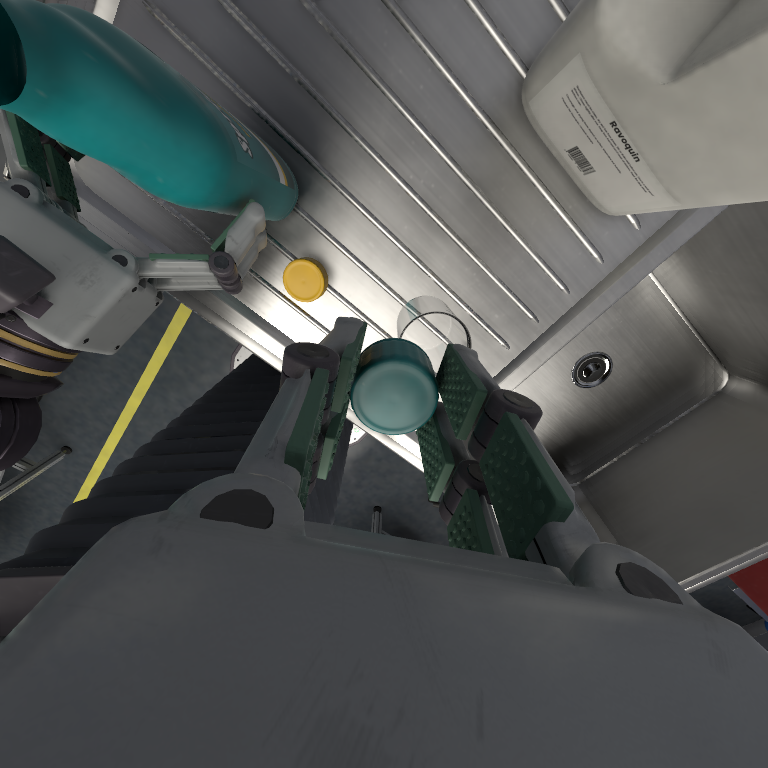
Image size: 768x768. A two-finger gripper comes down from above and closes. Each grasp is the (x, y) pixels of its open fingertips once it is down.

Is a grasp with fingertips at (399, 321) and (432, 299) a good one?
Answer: No

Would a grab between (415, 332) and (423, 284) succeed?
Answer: Yes

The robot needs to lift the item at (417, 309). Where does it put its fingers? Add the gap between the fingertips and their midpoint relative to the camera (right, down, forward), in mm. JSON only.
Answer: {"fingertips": [[412, 289], [422, 328]], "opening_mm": 42, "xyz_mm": [35, -77, 312]}

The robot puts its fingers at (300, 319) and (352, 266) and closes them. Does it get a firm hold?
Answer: No

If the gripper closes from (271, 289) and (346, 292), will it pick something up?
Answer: Yes

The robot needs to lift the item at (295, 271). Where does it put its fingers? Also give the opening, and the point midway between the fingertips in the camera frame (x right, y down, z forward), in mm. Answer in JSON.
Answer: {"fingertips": [[292, 250], [322, 306]], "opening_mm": 68, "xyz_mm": [-88, -122, 352]}

